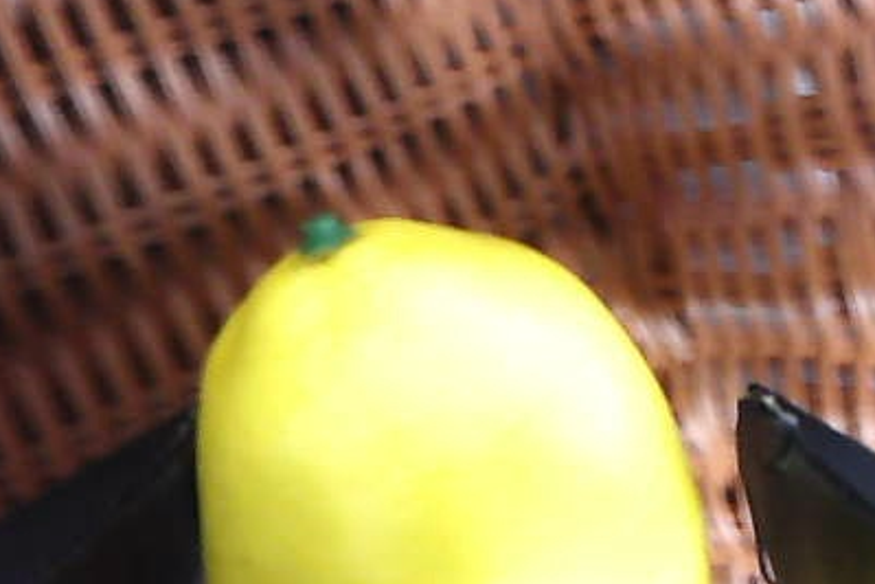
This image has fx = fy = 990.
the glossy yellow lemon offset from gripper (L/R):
Left: 0.4 centimeters
